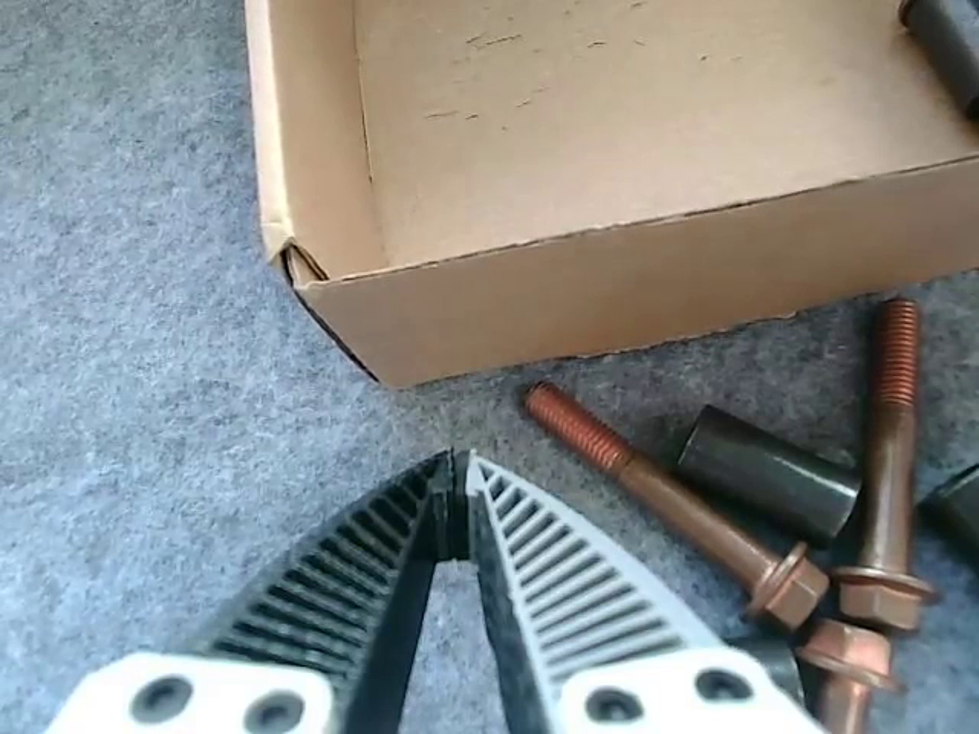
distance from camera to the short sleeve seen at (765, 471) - 13.7 cm
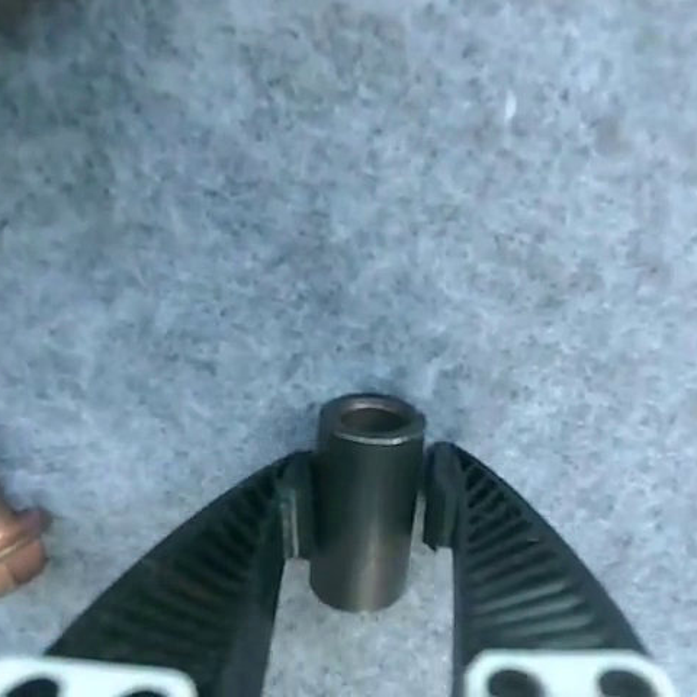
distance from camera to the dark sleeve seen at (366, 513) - 10.7 cm
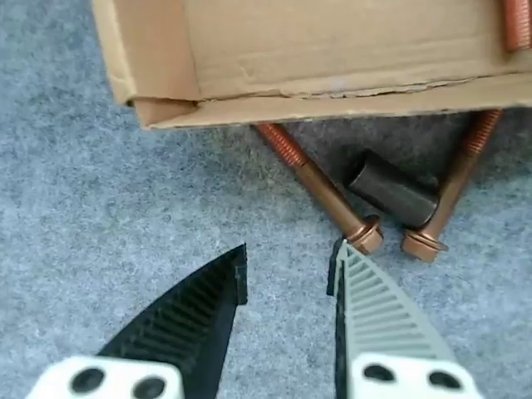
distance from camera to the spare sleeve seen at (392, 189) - 14.1 cm
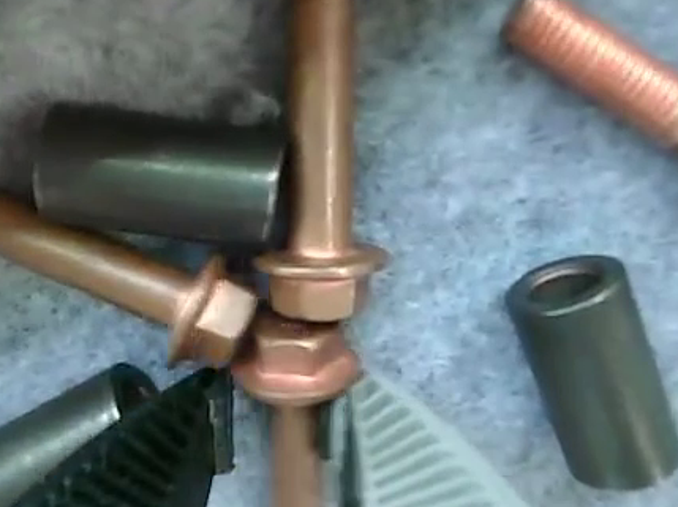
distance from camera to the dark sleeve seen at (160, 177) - 9.0 cm
